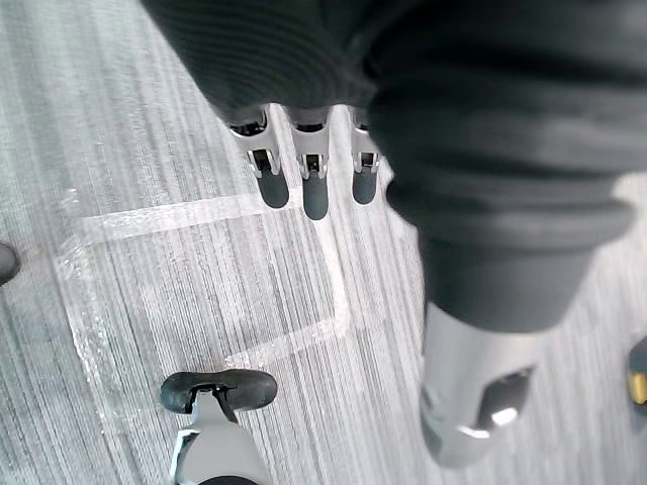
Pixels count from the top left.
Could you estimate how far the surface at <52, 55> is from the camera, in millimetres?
447

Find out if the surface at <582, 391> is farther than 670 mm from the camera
yes

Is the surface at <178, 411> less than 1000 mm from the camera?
yes

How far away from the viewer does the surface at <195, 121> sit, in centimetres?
52.5

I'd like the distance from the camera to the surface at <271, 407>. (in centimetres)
56.9

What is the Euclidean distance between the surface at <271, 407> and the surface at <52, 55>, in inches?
26.2

